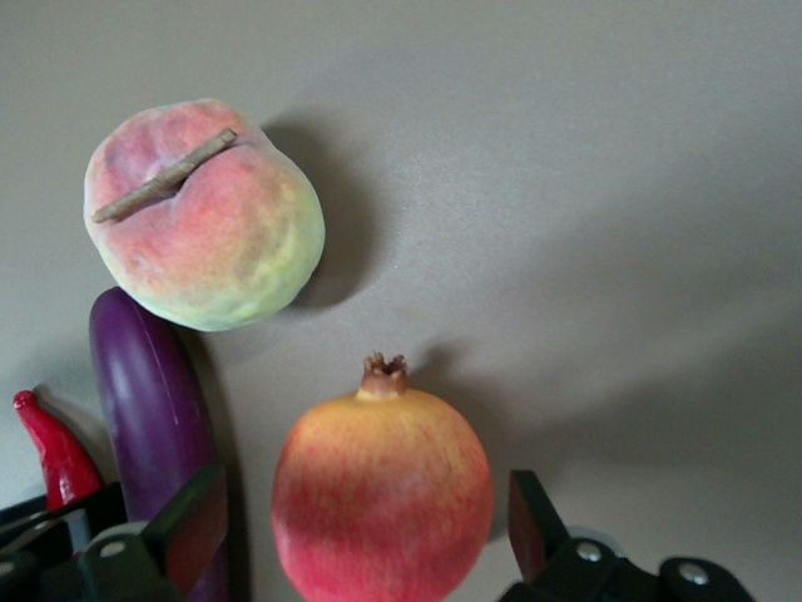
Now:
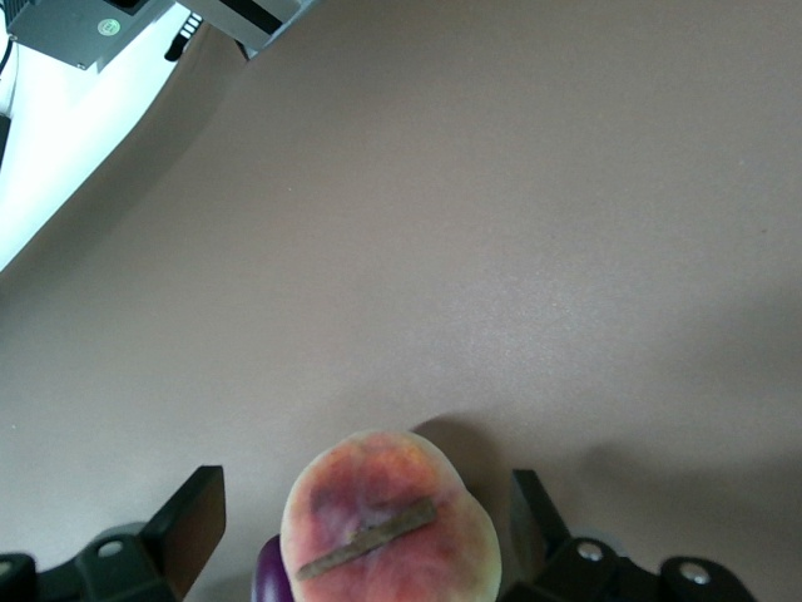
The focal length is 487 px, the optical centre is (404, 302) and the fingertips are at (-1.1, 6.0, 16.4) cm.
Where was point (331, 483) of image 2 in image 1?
[126, 135]
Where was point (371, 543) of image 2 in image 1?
[171, 172]
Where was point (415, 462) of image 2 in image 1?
[216, 107]
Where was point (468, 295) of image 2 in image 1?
out of view
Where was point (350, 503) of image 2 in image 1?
[148, 151]
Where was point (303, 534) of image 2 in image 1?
[101, 187]
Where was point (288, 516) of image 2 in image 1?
[85, 179]
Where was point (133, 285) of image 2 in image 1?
out of view
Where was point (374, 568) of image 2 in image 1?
[177, 200]
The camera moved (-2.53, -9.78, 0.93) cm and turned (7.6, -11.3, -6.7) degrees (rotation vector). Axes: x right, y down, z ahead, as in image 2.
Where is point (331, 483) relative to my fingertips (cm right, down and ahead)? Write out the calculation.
Match in image 1: (126, 135)
Lens distortion: small
Corrected for the turn = (126, 135) rotated by (-7.6, 11.3, 6.7) degrees = (264, 193)
Shift in y = 193 − 483 = -290 px
Pixels from centre = 193 − 302 = -109 px
Depth = (focal length × move down − pixels from centre × move ahead) / shift = (487 × (-9.78) − (-109) × 0.93) / (-290) = (-4762.86 − (-101.37)) / (-290) = -4661.49 / (-290) = 16.1 cm
Right of the camera = (x − centre x) × depth / focal length = (331 − 404) × 16.1 / 487 = -2.4 cm
Down from the camera = (y − centre y) × depth / focal length = (483 − 302) × 16.1 / 487 = 6.0 cm
From the fingertips = (right, down, depth) − fingertips = (-2.4, 6.0, 16.1) − (-1.1, 6.0, 16.4) = (-1.3, 0.0, -0.3) cm
If I closed now, would that point be between the fingertips? yes
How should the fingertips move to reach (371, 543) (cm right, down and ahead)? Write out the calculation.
Match in image 1: (171, 172)
Lens distortion: small
Corrected for the turn = (171, 172) rotated by (-7.6, 11.3, 6.7) degrees = (296, 227)
Shift in y = 227 − 543 = -316 px
Pixels from centre = 227 − 302 = -75 px
Depth = (focal length × move down − pixels from centre × move ahead) / shift = (487 × (-9.78) − (-75) × 0.93) / (-316) = (-4762.86 − (-69.75)) / (-316) = -4693.11 / (-316) = 14.9 cm
Right of the camera = (x − centre x) × depth / focal length = (371 − 404) × 14.9 / 487 = -1.0 cm
Down from the camera = (y − centre y) × depth / focal length = (543 − 302) × 14.9 / 487 = 7.4 cm
From the fingertips = (right, down, depth) − fingertips = (-1.0, 7.4, 14.9) − (-1.1, 6.0, 16.4) = (0.1, 1.4, -1.5) cm
If I closed now, would that point be between the fingertips? maybe
